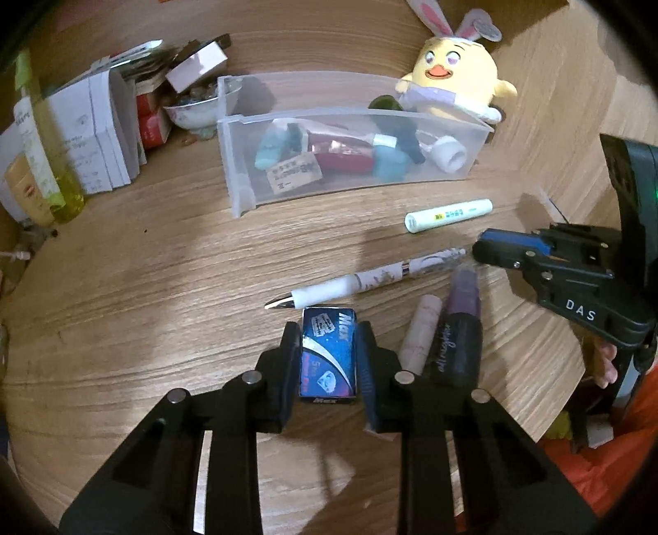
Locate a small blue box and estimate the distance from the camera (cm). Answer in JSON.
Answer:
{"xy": [327, 356], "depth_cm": 11.3}

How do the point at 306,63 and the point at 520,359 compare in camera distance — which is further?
the point at 306,63

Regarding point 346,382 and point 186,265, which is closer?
point 346,382

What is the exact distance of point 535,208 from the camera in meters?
0.250

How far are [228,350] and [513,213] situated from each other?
12.06 inches

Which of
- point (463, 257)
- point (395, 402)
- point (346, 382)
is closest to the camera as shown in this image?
point (395, 402)

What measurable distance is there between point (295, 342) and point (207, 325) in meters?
0.060

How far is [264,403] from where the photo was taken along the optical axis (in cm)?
6.9

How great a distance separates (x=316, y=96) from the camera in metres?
0.263

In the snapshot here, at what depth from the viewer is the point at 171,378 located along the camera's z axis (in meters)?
0.106

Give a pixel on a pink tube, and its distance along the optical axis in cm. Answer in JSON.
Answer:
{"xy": [421, 333], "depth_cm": 12.2}

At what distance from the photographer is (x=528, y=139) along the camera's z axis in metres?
0.282

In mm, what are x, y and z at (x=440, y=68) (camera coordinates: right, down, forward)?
(169, -300, 267)

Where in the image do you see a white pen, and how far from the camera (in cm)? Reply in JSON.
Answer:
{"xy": [369, 280], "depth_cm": 14.3}

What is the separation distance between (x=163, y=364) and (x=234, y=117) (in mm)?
146

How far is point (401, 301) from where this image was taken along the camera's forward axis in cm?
15.0

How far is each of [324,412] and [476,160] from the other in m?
0.368

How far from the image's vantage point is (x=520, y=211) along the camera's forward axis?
0.237m

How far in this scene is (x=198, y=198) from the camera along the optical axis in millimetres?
191

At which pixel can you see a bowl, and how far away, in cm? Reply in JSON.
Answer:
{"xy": [193, 113], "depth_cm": 22.3}

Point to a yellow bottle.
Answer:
(45,161)

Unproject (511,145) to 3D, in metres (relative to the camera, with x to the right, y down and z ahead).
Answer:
(0.320, -0.211, 0.318)
